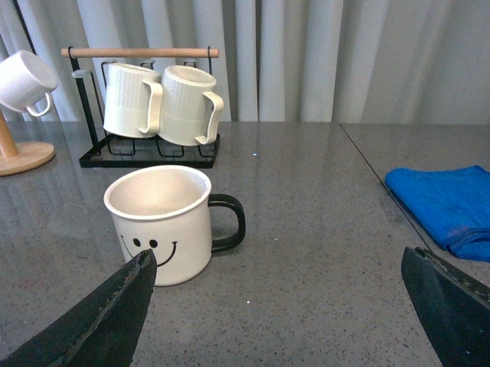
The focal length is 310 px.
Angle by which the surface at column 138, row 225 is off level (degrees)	87 degrees
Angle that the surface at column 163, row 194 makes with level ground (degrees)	77 degrees
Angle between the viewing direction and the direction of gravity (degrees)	61 degrees
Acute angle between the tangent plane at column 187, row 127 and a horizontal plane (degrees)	81 degrees
